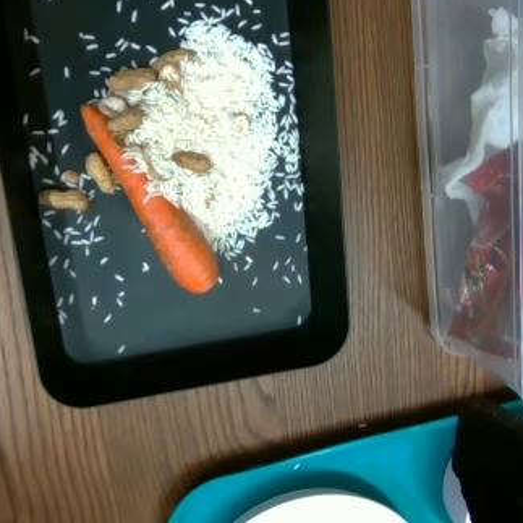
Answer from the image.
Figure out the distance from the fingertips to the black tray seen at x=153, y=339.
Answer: Roughly 25.4 cm.
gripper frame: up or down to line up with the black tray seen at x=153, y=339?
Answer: Down.
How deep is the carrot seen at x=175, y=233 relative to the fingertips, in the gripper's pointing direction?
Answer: Roughly 20.7 cm.
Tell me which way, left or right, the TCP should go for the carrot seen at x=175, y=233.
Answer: Left.
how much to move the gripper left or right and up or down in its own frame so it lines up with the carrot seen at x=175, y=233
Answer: Left by 1.8 cm / down by 6.4 cm.
